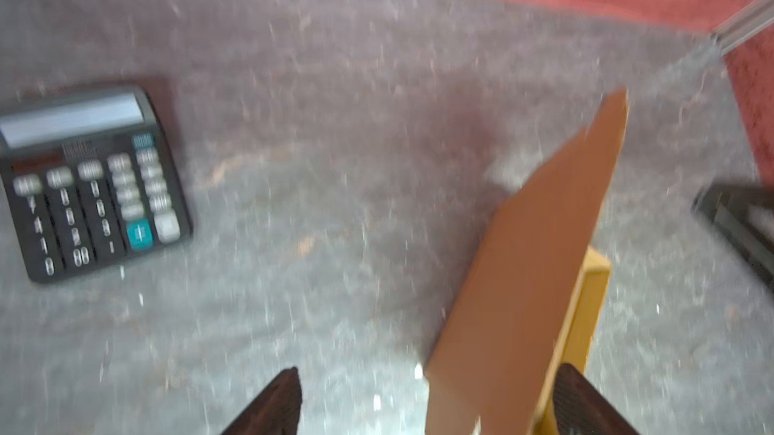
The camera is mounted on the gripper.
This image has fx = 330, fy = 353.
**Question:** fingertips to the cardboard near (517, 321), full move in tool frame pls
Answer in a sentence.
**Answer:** Move 5.8 cm to the right, 7.1 cm down and 9.0 cm forward.

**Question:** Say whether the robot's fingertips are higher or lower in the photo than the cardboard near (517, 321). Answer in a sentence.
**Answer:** The robot's fingertips are lower in the photo.

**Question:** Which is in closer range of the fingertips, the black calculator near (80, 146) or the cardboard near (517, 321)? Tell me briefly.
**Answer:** the cardboard

